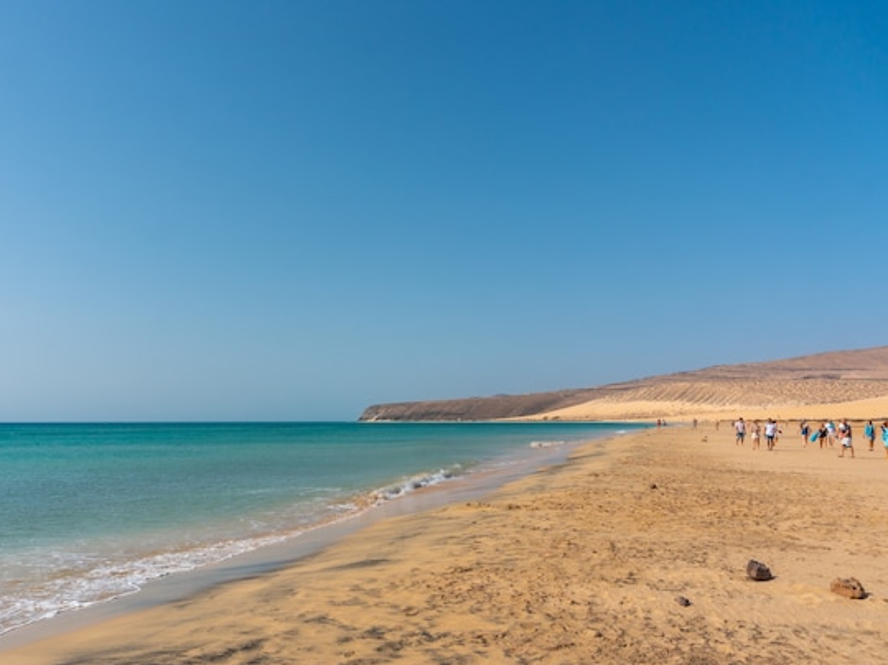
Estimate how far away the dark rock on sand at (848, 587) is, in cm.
664.1
